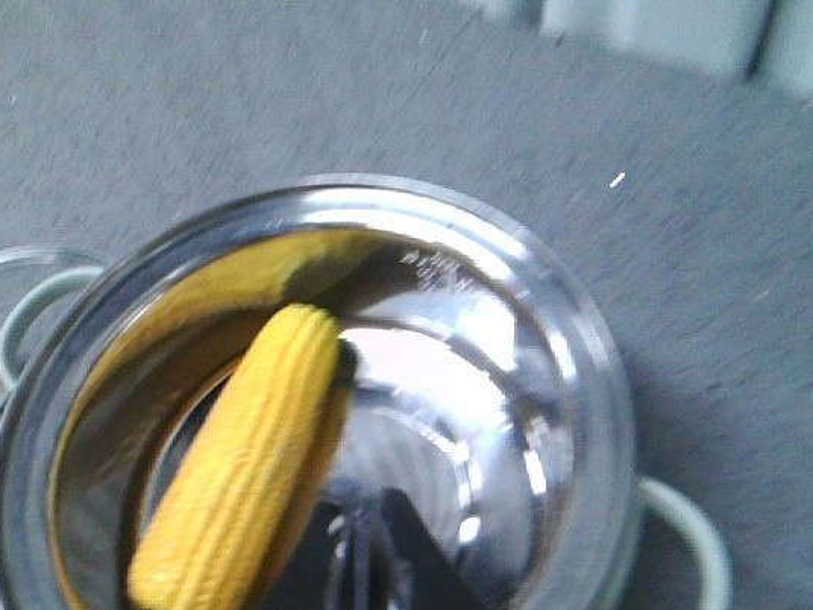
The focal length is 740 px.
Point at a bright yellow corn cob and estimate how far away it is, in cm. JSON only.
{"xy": [199, 557], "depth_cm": 29.5}
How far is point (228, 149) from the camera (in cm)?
55.9
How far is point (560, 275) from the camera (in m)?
0.286
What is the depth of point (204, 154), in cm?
56.0
